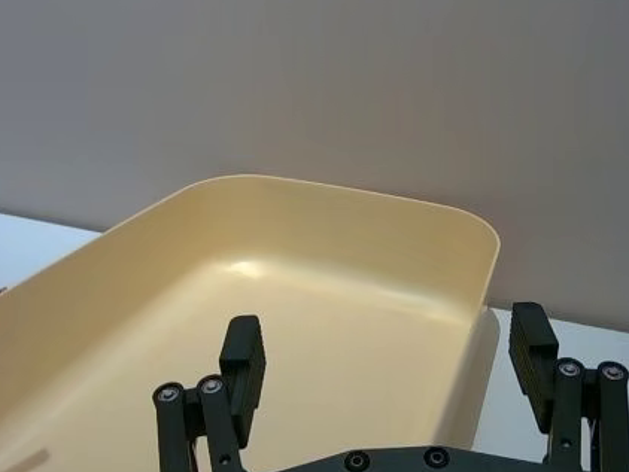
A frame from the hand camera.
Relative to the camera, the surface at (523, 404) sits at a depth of 0.36 m.
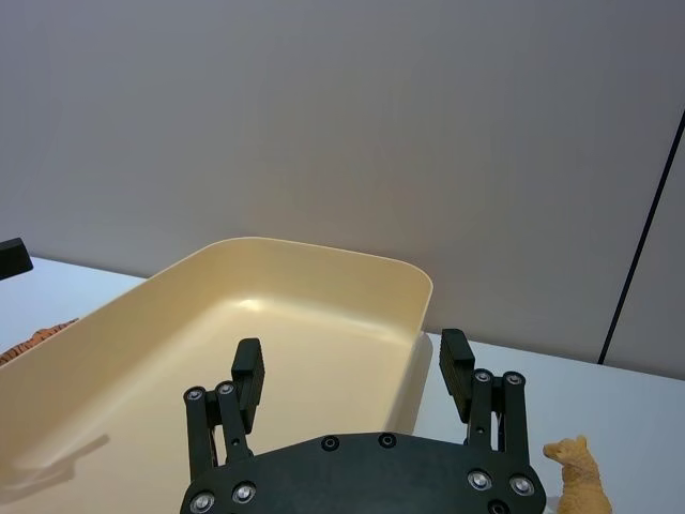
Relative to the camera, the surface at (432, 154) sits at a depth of 0.37 m.
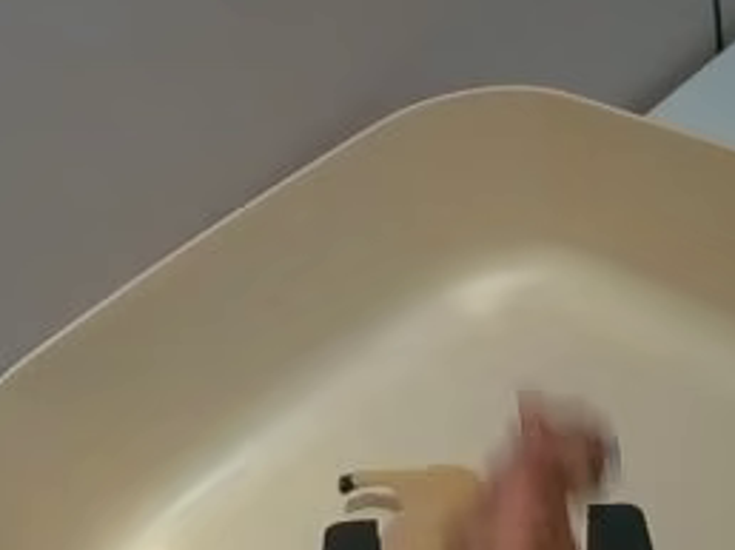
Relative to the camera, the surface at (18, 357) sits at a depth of 0.34 m.
